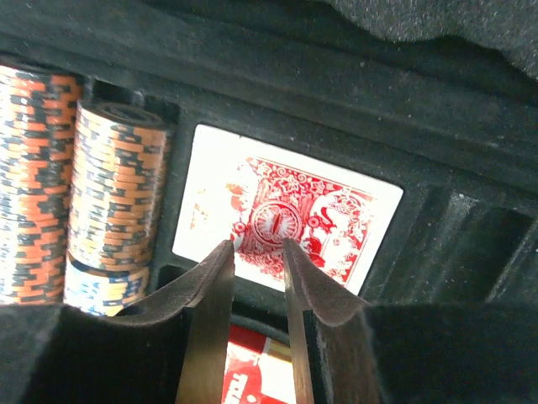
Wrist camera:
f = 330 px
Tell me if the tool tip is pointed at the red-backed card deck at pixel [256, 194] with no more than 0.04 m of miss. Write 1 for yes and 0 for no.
1
